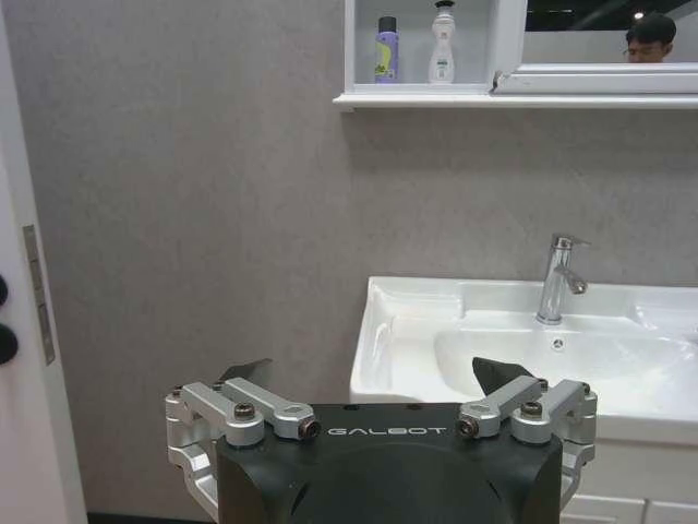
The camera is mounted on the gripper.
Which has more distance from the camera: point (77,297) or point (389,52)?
point (77,297)

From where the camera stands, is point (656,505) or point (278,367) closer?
point (656,505)

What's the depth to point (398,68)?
89.8 cm

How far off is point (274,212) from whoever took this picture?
100.0 cm

